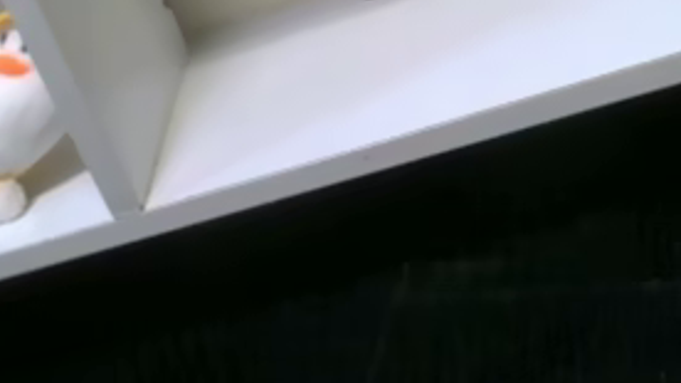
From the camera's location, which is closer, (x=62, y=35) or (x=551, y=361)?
(x=62, y=35)

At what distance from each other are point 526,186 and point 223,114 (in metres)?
0.15

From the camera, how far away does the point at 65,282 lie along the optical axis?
455mm

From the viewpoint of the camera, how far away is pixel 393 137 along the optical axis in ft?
1.00

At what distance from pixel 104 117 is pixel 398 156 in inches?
4.47

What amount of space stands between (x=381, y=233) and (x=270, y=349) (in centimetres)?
8.3

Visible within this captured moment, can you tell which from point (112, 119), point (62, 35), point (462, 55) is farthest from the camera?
point (462, 55)

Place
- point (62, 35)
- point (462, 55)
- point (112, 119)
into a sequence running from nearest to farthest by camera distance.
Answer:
point (62, 35) → point (112, 119) → point (462, 55)

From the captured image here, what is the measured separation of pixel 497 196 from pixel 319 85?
0.344 ft

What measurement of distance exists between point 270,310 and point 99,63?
0.467ft

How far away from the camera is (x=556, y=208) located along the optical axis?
15.06 inches

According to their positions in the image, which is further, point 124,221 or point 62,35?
point 124,221

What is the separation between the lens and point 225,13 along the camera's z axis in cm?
48.0

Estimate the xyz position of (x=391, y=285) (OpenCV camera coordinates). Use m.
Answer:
(0.022, 0.042, 0.374)

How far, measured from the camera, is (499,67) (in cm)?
32.4

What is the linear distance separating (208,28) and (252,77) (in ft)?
0.33

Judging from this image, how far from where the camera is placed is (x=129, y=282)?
44.0 centimetres

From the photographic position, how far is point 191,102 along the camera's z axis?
0.39m

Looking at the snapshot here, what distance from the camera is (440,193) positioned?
0.42 meters

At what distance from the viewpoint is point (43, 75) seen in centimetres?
28.4

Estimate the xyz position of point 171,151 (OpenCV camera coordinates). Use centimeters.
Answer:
(-7.5, -1.8, 35.3)

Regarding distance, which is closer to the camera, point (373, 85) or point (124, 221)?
point (124, 221)

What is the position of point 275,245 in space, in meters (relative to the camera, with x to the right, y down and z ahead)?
(-0.035, 0.028, 0.425)
